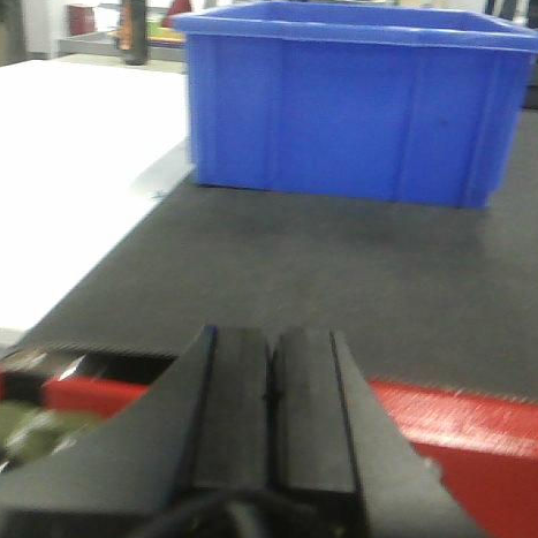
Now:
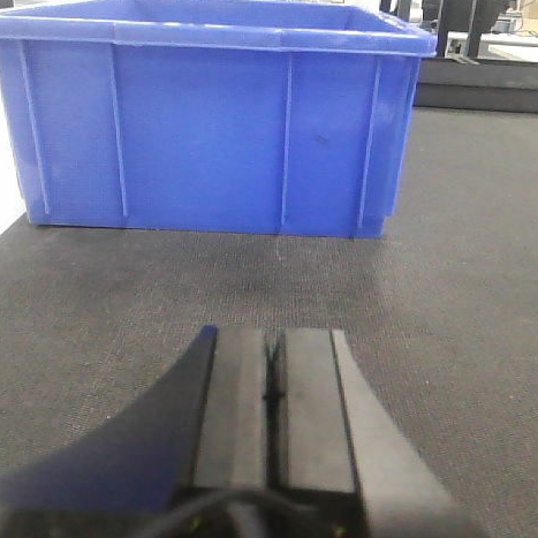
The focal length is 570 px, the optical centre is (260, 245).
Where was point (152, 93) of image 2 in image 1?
[306, 80]
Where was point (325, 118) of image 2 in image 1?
[446, 103]
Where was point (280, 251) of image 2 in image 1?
[398, 213]
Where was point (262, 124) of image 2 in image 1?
[392, 108]
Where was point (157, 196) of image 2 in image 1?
[298, 164]
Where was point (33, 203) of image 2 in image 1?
[202, 166]
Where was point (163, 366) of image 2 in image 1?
[317, 280]
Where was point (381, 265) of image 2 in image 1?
[487, 228]
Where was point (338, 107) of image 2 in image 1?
[458, 95]
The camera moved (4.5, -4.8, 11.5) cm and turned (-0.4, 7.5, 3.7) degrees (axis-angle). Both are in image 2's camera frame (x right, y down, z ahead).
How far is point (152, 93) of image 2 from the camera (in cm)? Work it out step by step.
In image 1: (306, 80)
Lens distortion: small
With the camera's turn undone = (306, 80) rotated by (0.4, -7.5, -3.7) degrees = (220, 76)
Shift in x = 220 - 152 = 68 px
Pixels from centre = 220 - 260 = -40 px
Depth = (focal length · move right - pixels from centre · move ahead) / shift = (570 · 4.5 - (-40) · 11.5) / 68 = (2565 - (-460)) / 68 = 3025 / 68 = 44.5 cm
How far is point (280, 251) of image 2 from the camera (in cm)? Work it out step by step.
In image 1: (398, 213)
Lens distortion: small
With the camera's turn undone = (398, 213) rotated by (0.4, -7.5, -3.7) degrees = (319, 203)
Shift in y = 203 - 251 = -48 px
Pixels from centre = 203 - 245 = -42 px
Depth = (focal length · move down - pixels from centre · move ahead) / shift = (570 · (-4.8) - (-42) · 11.5) / (-48) = (-2736 - (-483)) / (-48) = -2253 / (-48) = 46.9 cm
